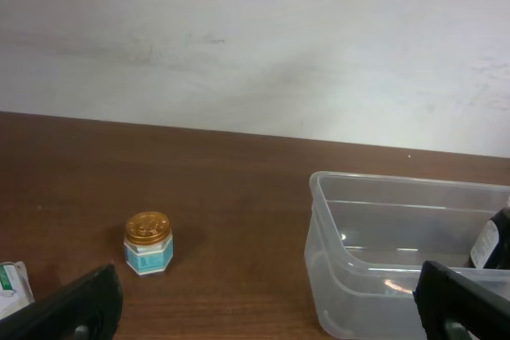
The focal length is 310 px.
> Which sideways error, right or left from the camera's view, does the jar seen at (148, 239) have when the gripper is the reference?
left
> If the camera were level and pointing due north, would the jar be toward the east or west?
west
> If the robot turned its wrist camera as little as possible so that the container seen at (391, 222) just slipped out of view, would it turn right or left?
left
